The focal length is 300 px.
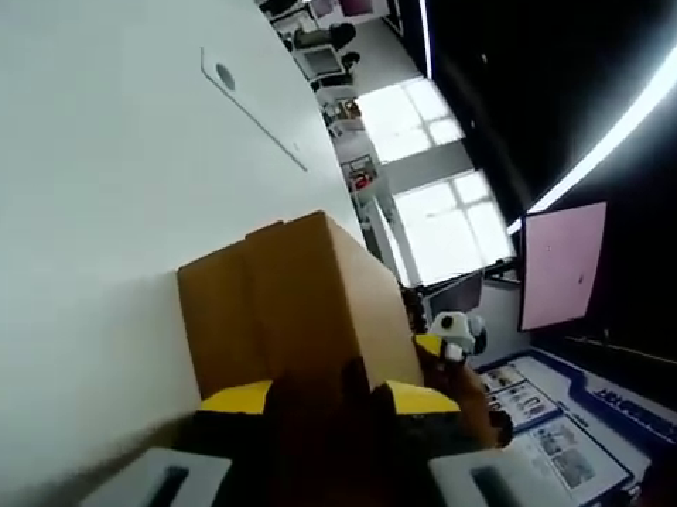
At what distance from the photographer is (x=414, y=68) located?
467.9 cm

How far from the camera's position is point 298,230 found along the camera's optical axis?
134 millimetres

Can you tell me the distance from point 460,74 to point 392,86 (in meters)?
1.482

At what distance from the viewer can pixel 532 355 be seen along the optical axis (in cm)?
364.8

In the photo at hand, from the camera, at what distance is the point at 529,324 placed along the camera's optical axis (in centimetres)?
102.0

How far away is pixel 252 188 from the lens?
0.343 m

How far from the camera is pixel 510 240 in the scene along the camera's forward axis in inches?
166.57

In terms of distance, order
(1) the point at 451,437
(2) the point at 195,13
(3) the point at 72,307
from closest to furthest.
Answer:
1. (1) the point at 451,437
2. (3) the point at 72,307
3. (2) the point at 195,13

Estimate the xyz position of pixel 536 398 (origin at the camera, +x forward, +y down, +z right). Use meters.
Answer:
(2.385, 1.544, 2.142)

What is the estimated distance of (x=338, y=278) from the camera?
0.125 metres

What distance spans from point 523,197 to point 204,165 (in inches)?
169.22

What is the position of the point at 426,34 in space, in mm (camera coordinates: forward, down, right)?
(3594, -3424, 1424)

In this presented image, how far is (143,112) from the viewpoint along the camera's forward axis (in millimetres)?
182

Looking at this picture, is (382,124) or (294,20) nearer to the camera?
(294,20)

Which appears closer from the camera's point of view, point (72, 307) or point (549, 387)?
point (72, 307)

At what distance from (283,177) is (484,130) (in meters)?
4.497

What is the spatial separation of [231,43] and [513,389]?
395.6cm

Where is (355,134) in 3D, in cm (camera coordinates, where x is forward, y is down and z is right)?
(471.1, -198.4, 29.9)

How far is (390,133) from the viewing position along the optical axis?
15.742 ft

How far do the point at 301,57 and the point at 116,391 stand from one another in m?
2.958

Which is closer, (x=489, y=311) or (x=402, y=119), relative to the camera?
(x=489, y=311)

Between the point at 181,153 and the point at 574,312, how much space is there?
1388 millimetres

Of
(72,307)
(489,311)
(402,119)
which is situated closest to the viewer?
(72,307)
